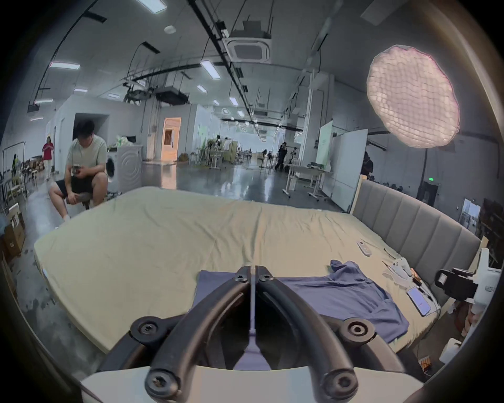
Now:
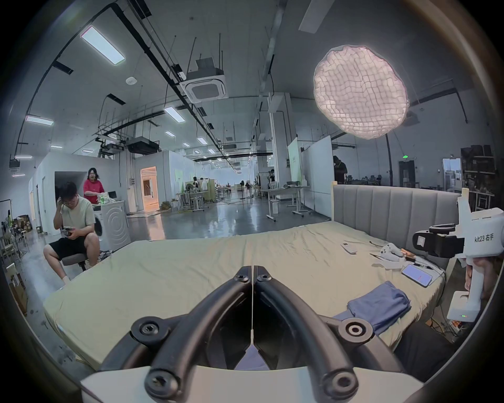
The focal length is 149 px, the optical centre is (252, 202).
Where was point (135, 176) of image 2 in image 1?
[158, 124]
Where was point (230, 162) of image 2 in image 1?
[257, 129]
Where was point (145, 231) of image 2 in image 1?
[158, 179]
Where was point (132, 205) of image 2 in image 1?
[149, 152]
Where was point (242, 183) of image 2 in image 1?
[264, 151]
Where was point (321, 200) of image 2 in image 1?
[340, 190]
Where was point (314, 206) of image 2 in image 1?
[331, 194]
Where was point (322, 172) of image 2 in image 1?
[349, 163]
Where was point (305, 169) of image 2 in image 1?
[333, 155]
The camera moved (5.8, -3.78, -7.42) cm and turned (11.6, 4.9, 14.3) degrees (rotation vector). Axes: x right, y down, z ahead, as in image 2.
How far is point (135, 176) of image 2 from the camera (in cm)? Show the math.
In image 1: (158, 124)
Lens distortion: too large to triangulate
Estimated depth ≈ 610.3 cm
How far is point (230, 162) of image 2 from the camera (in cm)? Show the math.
In image 1: (257, 129)
Lens distortion: too large to triangulate
Estimated depth ≈ 713.7 cm
